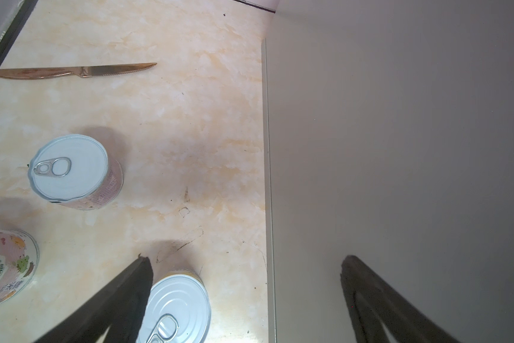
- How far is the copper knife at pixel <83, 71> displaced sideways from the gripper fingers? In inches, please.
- Close to 10.1 inches to the left.
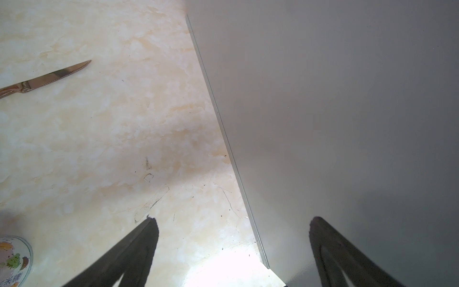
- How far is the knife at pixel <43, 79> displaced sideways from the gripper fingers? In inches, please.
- Close to 13.5 inches to the left.
